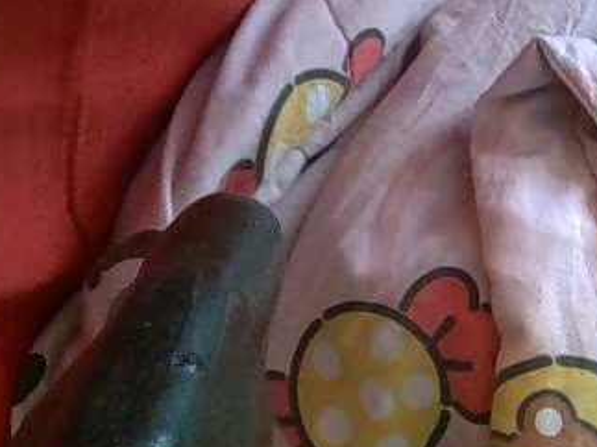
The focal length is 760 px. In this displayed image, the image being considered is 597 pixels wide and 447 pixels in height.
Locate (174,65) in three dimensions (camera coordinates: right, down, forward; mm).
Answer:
(-45, -58, 279)

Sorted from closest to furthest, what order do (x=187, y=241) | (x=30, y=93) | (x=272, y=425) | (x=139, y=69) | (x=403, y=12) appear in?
(x=187, y=241) → (x=30, y=93) → (x=139, y=69) → (x=272, y=425) → (x=403, y=12)

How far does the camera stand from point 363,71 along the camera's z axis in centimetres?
32.0

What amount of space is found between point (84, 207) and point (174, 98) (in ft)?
0.186

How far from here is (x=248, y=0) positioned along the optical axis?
313 millimetres

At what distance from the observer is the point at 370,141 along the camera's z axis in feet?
1.008

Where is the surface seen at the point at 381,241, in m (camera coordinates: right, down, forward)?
(0.032, 0.007, 0.287)

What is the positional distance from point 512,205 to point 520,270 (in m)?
0.027

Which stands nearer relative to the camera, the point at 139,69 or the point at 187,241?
the point at 187,241

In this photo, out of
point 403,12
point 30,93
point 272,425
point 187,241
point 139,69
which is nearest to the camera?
point 187,241

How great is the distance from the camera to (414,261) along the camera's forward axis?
0.917ft

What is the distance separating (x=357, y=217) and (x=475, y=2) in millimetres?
127

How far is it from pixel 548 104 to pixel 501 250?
70mm

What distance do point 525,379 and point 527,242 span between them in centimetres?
5.1

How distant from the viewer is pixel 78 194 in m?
0.264

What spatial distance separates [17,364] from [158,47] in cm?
12.8

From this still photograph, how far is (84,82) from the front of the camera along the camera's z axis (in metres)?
0.227

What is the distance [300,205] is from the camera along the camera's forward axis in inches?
11.85

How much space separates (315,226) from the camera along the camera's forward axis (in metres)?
0.297

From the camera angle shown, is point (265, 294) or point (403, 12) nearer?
point (265, 294)

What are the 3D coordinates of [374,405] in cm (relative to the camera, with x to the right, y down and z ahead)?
(2.8, 6.7, 27.5)

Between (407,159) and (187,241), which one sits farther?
(407,159)

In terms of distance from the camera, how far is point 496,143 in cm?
29.3
